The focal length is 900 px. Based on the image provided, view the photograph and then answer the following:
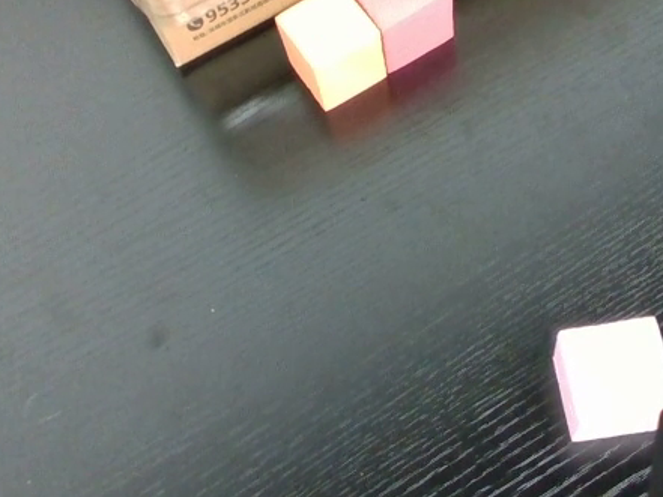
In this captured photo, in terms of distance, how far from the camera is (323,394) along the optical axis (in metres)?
0.376

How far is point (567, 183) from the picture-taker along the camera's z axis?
0.399 meters

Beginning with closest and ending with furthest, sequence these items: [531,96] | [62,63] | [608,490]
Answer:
1. [608,490]
2. [531,96]
3. [62,63]

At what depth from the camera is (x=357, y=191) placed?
41.4cm

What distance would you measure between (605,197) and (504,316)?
7.1 cm

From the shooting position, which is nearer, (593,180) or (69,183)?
(593,180)

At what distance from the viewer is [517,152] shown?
0.410m

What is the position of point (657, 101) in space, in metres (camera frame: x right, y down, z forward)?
(0.149, -0.067, 0.411)

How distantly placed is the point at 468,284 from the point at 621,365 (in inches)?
3.03

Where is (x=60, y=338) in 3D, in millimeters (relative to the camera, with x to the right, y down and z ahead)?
(-119, 40, 406)

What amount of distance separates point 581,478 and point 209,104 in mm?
244

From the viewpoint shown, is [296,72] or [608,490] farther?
[296,72]

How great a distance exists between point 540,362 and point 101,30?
11.14 inches

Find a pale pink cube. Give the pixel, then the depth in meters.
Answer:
[612,379], 0.332 meters

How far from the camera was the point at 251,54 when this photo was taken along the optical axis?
18.01 inches

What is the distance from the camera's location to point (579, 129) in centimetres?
41.0

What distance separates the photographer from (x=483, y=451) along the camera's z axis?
0.356m

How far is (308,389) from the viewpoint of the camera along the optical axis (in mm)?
378
